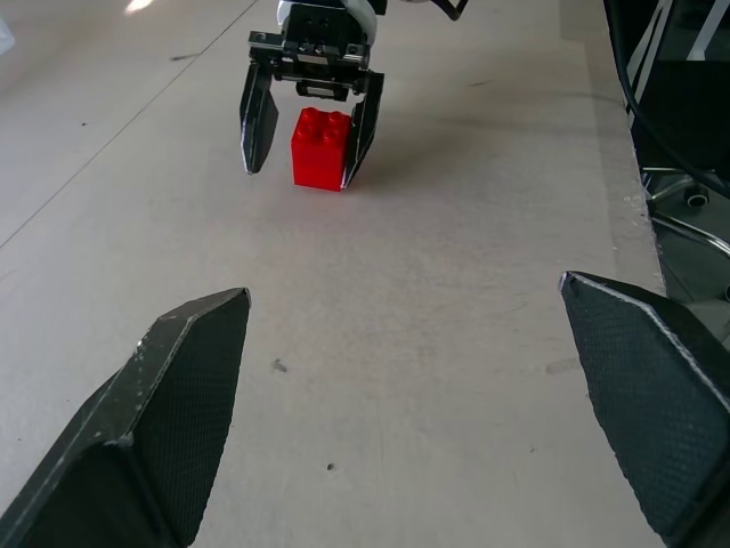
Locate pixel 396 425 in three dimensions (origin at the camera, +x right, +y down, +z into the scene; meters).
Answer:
(0.013, 0.060, 0.182)

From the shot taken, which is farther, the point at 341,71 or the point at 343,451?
the point at 341,71

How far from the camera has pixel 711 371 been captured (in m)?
0.06

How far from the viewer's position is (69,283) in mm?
248

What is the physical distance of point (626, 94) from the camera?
13.20 inches

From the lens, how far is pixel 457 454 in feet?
0.56

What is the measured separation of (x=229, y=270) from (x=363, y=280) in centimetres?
7.4

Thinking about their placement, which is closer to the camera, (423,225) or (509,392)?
(509,392)

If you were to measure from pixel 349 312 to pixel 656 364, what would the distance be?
161mm

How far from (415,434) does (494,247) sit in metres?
0.11

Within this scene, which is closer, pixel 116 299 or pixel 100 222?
pixel 116 299

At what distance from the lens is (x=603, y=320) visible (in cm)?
8.4

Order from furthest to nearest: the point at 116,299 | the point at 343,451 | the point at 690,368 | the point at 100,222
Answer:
the point at 100,222 → the point at 116,299 → the point at 343,451 → the point at 690,368

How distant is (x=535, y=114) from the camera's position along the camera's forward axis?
32.6 centimetres

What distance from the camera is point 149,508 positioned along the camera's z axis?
6.1cm

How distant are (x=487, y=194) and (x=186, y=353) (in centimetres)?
23.4

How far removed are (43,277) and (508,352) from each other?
252mm

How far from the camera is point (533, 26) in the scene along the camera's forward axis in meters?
0.42

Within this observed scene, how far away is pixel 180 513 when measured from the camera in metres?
0.07

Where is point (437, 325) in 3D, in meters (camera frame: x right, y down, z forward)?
(0.034, 0.024, 0.213)

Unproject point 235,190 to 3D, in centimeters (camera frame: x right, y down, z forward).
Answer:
(-8.3, -5.5, 29.3)

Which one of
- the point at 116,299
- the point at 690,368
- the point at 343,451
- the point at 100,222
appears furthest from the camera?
the point at 100,222

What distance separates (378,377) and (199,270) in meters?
0.12
